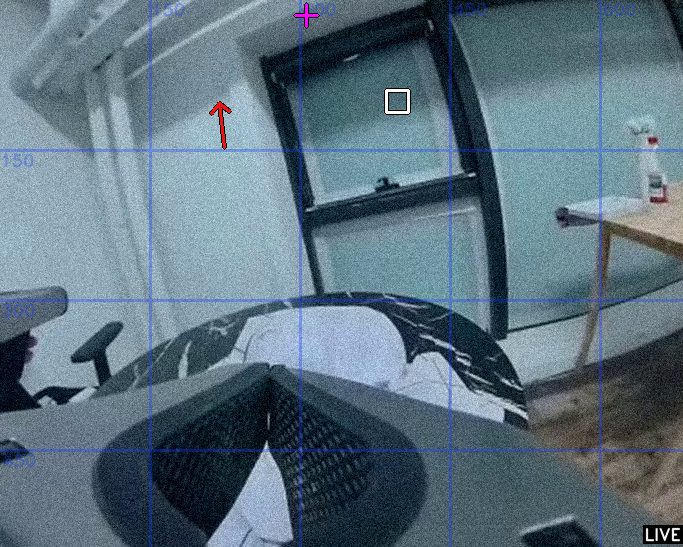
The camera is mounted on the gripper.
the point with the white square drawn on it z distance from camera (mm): 1182
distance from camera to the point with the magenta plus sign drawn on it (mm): 842
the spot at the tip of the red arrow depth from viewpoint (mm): 967
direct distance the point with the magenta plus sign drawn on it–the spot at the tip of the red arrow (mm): 548
